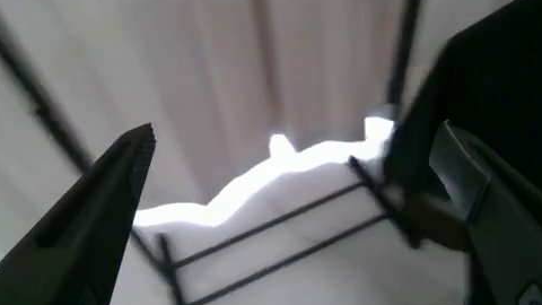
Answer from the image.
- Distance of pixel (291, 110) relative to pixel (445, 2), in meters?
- around 0.575 m
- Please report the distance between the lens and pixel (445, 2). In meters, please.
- around 1.119 m
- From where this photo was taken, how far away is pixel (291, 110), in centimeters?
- around 122.7 cm
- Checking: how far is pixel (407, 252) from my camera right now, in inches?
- around 45.1 in
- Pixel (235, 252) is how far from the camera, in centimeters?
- around 116.7 cm
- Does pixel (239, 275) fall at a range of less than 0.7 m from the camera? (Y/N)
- N
